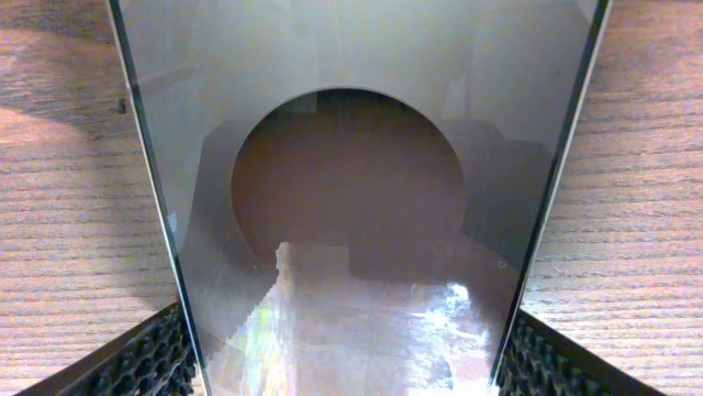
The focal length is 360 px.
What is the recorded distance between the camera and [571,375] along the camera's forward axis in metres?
0.06

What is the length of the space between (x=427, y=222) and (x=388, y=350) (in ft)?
0.11

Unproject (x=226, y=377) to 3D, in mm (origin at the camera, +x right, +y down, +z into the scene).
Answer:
(-34, 47, 94)

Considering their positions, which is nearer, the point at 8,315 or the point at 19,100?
the point at 19,100

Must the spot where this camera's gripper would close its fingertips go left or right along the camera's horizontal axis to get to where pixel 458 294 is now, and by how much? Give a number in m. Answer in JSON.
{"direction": "right", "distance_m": 0.024}

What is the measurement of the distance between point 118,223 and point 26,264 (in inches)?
1.14

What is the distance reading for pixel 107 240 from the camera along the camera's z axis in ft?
0.28

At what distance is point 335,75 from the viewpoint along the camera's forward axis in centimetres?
6.0

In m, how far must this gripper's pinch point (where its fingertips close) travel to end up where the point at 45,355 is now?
0.09

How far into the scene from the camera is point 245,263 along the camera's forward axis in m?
0.08

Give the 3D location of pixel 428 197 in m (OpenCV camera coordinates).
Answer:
(0.014, 0.000, 0.070)

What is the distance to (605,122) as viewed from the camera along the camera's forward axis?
0.07 m

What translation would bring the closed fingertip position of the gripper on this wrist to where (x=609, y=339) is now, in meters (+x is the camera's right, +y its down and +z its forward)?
(0.070, 0.004, 0.000)

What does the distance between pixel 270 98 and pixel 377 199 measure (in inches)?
1.07

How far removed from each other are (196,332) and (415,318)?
55mm

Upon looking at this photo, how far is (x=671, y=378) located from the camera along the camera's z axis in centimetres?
10.2

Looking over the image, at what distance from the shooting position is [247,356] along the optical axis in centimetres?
8.8

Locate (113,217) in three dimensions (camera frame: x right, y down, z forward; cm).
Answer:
(-5.5, 0.4, 8.1)

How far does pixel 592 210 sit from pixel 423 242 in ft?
0.13

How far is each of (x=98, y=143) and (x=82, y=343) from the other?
0.06m

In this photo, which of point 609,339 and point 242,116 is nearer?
point 242,116

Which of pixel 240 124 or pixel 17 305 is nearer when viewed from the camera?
pixel 240 124

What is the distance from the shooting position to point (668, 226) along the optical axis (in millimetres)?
80

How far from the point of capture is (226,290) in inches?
3.12
